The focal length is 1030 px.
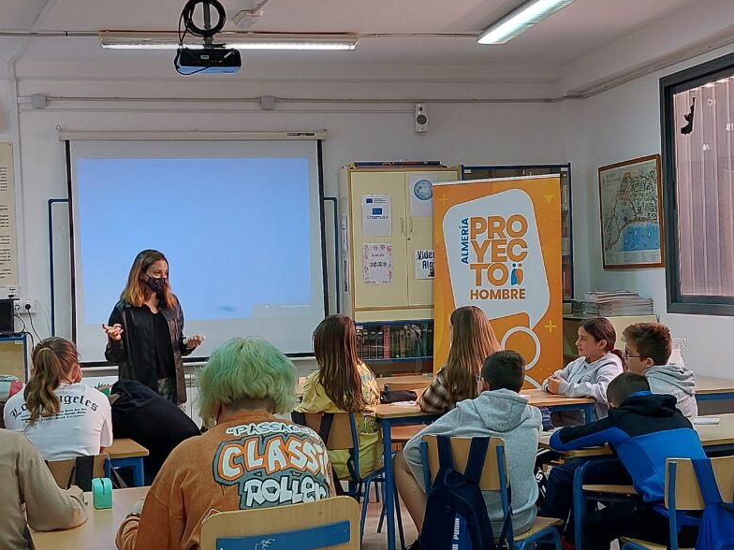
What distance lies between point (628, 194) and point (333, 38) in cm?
250

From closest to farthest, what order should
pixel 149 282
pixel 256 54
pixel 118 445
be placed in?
1. pixel 118 445
2. pixel 149 282
3. pixel 256 54

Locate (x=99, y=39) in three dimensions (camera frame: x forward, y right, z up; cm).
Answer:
(711, -182, 160)

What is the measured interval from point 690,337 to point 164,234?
13.0ft

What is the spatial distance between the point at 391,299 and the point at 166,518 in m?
5.44

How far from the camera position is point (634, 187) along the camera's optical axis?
758 cm

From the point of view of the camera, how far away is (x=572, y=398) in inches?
219

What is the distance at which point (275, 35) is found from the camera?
22.4 ft

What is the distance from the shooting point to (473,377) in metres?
5.13

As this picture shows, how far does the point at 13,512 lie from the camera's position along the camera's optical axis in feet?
9.61

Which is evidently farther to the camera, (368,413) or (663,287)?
(663,287)

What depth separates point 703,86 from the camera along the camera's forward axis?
269 inches

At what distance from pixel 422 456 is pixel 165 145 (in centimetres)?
443

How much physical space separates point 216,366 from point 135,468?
75.1 inches

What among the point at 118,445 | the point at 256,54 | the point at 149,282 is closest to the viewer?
the point at 118,445

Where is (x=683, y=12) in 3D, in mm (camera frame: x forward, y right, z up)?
(6688, 2086, 1730)

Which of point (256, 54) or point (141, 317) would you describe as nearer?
point (141, 317)

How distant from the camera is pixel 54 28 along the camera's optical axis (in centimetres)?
678

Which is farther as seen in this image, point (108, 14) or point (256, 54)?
point (256, 54)

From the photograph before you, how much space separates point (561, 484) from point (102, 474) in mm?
1902

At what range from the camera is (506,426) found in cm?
424

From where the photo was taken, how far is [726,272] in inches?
260

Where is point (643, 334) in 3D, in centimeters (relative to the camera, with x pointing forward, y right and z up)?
(461, 125, -27)
